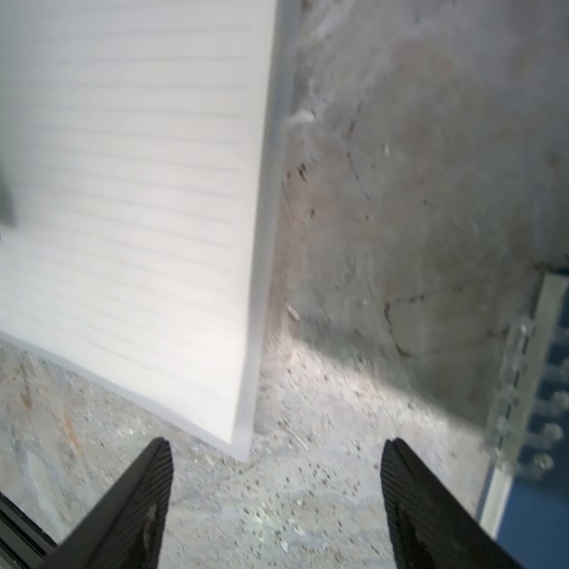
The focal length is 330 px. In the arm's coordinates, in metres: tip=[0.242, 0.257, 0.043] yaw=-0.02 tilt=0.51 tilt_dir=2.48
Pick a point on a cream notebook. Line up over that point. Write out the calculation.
Cream notebook: at (127, 82)
Where the gripper would land: (313, 391)
Offset right in the image ≈ -0.080 m
Offset up in the image ≈ 0.114 m
Image right, in the arm's axes = (cos(yaw), sin(yaw)) = (cos(-0.02), sin(-0.02)) = (1.000, -0.020)
Image up, in the arm's axes = (-sin(yaw), cos(yaw)) = (0.020, 1.000)
Move = offset right × image right + offset up × image up = -0.080 × (1.000, -0.020) + 0.114 × (0.020, 1.000) = (-0.078, 0.116) m
Target = tip + move = (0.242, 0.257) + (-0.078, 0.116) = (0.164, 0.373) m
Length of the move = √((-0.078)² + 0.116²) = 0.140 m
Lined up before moving (within 0.02 m)? 0.140 ≥ 0.02, so no
